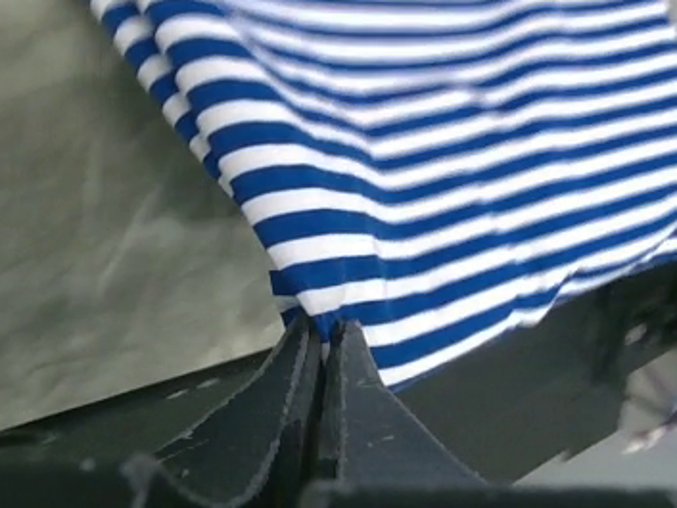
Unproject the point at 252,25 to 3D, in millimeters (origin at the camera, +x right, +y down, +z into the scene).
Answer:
(-22, -60, 196)

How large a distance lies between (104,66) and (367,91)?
71mm

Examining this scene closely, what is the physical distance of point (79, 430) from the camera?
0.219 metres

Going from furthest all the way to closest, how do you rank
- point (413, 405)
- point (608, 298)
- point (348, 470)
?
point (608, 298), point (413, 405), point (348, 470)

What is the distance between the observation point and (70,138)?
0.195m

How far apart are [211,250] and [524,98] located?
0.359 feet

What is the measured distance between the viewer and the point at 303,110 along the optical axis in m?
0.191

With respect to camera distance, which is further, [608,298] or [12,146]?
[608,298]

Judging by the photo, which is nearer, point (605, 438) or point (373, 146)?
point (373, 146)

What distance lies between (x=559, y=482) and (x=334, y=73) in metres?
0.317

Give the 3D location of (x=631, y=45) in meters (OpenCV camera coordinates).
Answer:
(0.104, -0.074, 0.262)

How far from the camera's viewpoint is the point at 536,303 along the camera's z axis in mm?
212

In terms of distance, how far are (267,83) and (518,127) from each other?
0.091 meters

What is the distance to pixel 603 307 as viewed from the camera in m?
0.407

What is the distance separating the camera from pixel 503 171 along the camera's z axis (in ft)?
0.736

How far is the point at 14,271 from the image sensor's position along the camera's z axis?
0.639ft

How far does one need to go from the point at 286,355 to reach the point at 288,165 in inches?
2.39

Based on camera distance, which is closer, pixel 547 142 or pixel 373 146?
pixel 373 146

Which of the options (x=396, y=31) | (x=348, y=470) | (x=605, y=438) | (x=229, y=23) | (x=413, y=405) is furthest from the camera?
(x=605, y=438)

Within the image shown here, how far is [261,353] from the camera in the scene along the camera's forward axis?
260mm

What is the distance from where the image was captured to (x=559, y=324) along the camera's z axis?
15.20 inches

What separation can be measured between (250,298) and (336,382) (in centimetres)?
14.5

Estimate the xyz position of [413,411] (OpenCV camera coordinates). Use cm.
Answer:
(3.2, 6.6, 31.8)
